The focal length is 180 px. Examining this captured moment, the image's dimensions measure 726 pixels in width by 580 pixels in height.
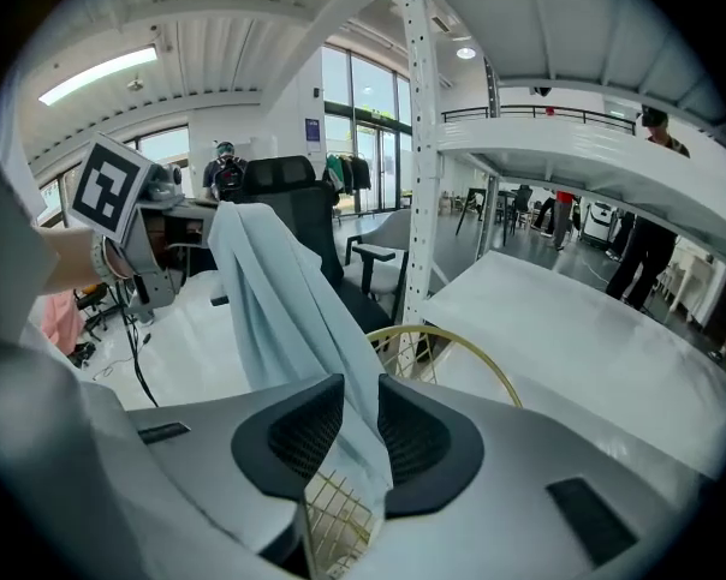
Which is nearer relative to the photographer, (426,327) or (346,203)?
(426,327)

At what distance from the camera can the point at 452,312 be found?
0.38m

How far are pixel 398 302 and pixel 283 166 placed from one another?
93.1 cm

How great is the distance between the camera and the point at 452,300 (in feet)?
1.35

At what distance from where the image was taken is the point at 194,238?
0.390ft

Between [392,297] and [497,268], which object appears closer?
[497,268]

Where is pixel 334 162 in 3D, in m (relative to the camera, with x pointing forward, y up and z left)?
(3.093, 2.525, 0.555)

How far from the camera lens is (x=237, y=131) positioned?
189.3 centimetres

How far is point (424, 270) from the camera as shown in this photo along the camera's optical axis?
0.38 m

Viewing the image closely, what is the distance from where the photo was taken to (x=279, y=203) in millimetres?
773

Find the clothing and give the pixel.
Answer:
[280, 300]

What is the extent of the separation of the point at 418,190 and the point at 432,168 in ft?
0.16

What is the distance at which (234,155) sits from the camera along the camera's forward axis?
182.3cm

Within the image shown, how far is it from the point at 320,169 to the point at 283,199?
9.981 feet

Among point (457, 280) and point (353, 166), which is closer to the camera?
point (457, 280)

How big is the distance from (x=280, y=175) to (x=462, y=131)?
2.739ft

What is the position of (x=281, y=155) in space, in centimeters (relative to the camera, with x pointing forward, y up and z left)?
(251.6, 233.1, 140.6)

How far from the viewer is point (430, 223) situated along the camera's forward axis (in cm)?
32.5
